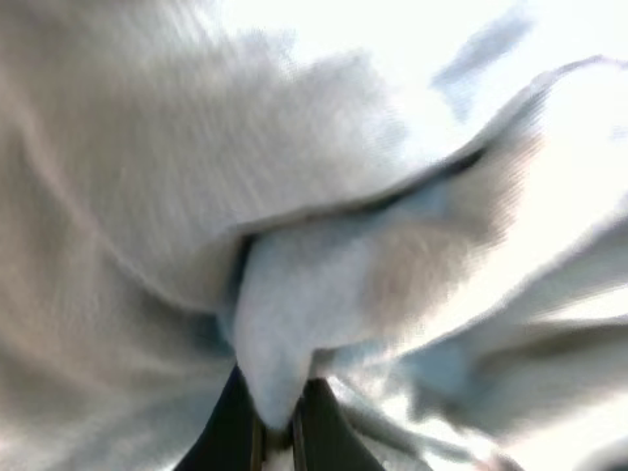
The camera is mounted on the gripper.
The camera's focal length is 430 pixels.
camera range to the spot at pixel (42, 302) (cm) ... 8.4
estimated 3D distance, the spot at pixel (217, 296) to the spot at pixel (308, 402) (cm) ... 3.0
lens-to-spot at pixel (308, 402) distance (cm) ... 7.1
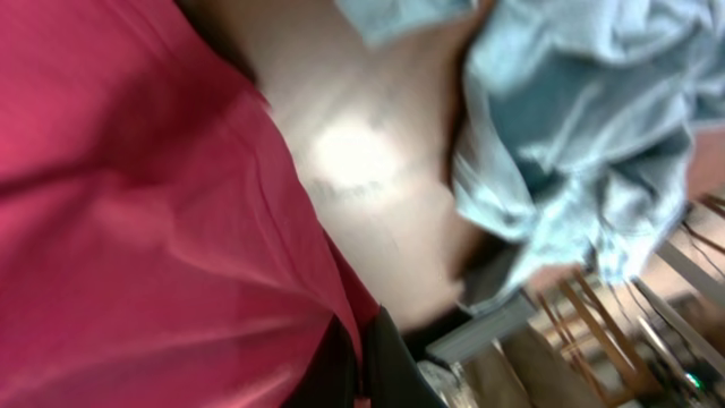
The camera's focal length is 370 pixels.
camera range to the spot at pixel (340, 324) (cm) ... 8.2
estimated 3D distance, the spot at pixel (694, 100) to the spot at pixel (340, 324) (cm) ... 22.2
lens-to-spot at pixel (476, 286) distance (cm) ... 28.5
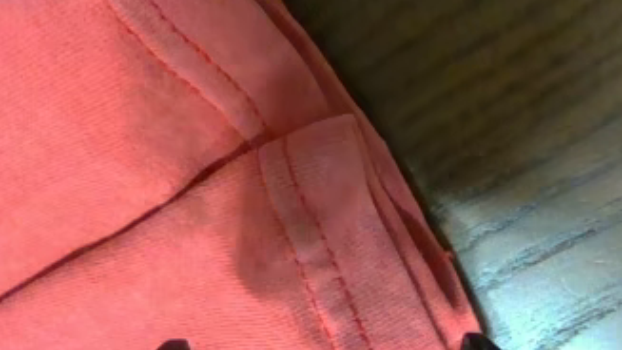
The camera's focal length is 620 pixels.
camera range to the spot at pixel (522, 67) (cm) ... 11.1
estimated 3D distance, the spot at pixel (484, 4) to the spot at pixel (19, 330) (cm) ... 12.5
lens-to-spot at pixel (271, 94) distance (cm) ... 11.5
